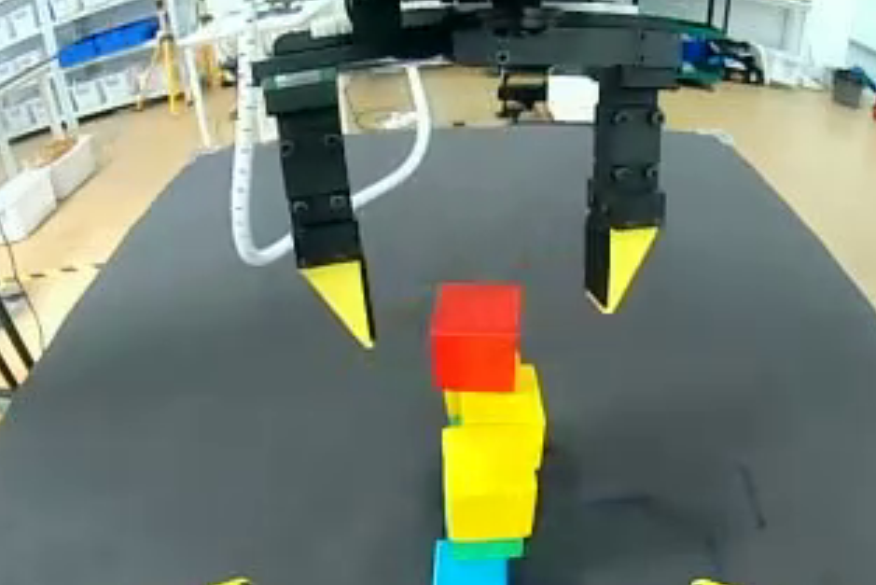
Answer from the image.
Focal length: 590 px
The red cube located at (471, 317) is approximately 30 mm in width.
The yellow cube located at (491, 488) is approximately 30 mm in width.
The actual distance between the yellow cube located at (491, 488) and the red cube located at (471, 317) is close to 60 mm.
